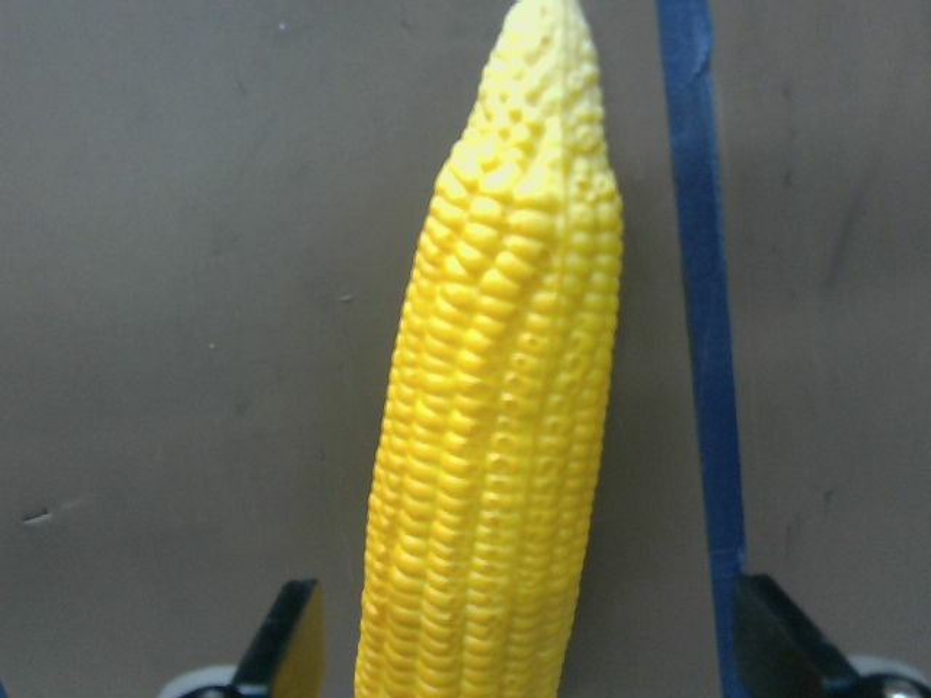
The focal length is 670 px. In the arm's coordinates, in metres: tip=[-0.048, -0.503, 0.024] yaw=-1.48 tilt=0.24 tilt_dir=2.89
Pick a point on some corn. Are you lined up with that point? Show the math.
Corn: at (489, 447)
Where the gripper would land: (521, 592)
Gap right in the picture ~ -0.007 m
Gap up in the picture ~ 0.048 m
Picture right, in the arm's axes = (cos(yaw), sin(yaw)) = (cos(-1.48), sin(-1.48)) = (0.091, -0.996)
Picture up, in the arm's axes = (-sin(yaw), cos(yaw)) = (0.996, 0.091)
Move = gap right * picture right + gap up * picture up = -0.007 * (0.091, -0.996) + 0.048 * (0.996, 0.091) = (0.047, 0.011) m
New position = tip + move = (-0.048, -0.503) + (0.047, 0.011) = (-0.001, -0.492) m
Distance to move = sqrt(0.047**2 + 0.011**2) = 0.048 m
Lined up (within 0.02 m)? 0.048 >= 0.02, so no
